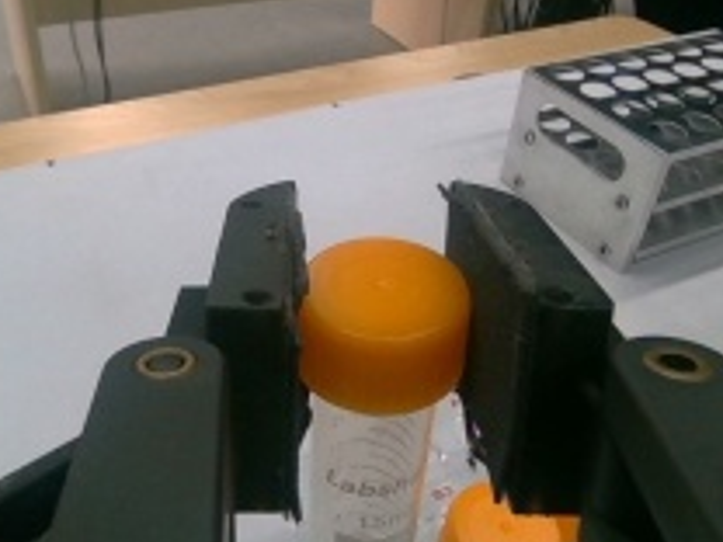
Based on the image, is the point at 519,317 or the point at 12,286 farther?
the point at 12,286

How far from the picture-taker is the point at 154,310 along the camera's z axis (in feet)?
1.16

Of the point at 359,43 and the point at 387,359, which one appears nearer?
the point at 387,359

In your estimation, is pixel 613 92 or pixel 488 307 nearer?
pixel 488 307

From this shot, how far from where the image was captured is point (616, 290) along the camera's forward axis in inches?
15.56

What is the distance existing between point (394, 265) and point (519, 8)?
201.0 centimetres

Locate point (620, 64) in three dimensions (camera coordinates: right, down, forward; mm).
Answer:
(146, -118, 439)

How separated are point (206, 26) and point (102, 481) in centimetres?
258.0

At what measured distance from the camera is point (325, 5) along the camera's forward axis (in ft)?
8.79

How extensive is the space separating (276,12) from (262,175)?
230.6 cm

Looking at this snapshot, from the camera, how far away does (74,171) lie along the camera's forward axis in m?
0.44

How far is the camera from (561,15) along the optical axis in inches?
64.37

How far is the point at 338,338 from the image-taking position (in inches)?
3.63

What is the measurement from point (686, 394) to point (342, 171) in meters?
0.40

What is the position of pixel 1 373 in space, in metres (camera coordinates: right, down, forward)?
(-0.155, 0.044, 0.314)

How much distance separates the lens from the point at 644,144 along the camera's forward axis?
1.217ft

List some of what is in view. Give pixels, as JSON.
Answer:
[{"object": "tube", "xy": [370, 533]}]

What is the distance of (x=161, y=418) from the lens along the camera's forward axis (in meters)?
0.07
